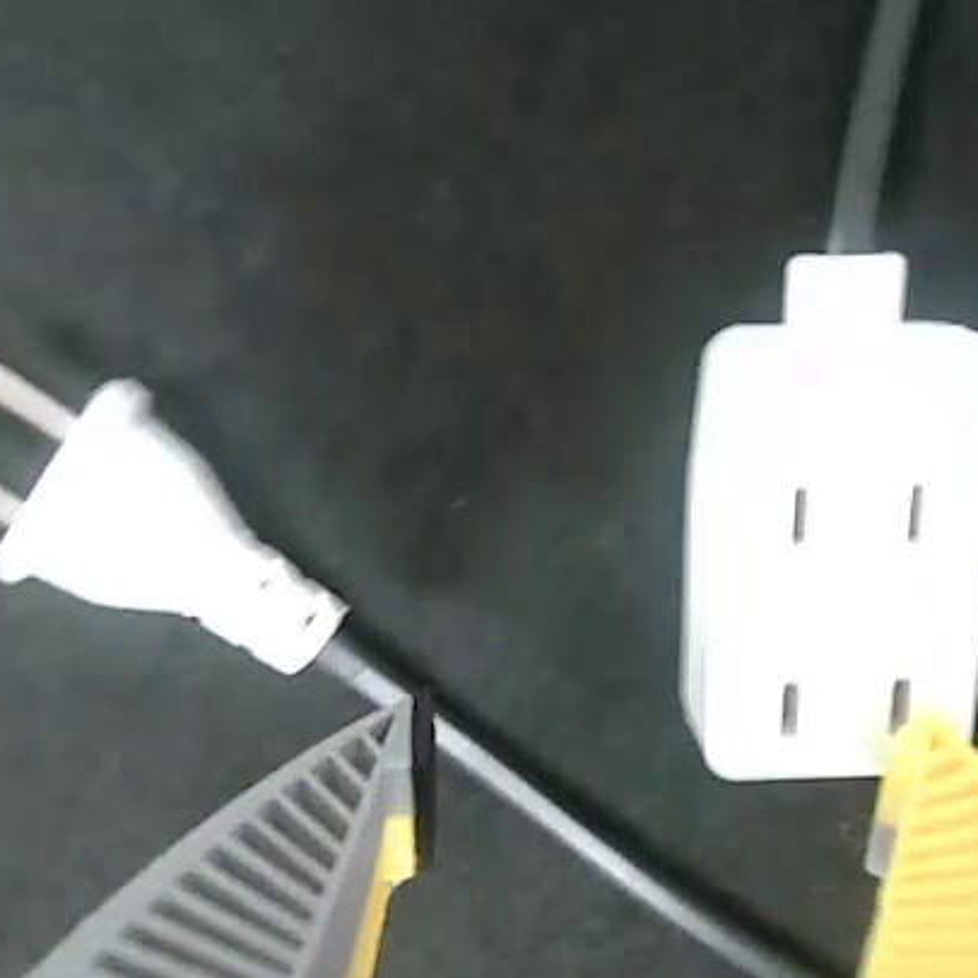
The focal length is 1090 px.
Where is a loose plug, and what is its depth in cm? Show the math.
Location: (124, 523)
Edge pixels: (99, 602), (158, 419)
Size in pixels = √((158 - 99)² + (602 - 419)²) = 192 px
Real size ≈ 2.3 cm
Distance from the camera = focal length · real size / size in pixels = 1090 · 2.3 / 192 = 13.1 cm
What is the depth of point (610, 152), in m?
0.119
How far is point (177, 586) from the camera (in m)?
0.130
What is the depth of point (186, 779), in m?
0.146
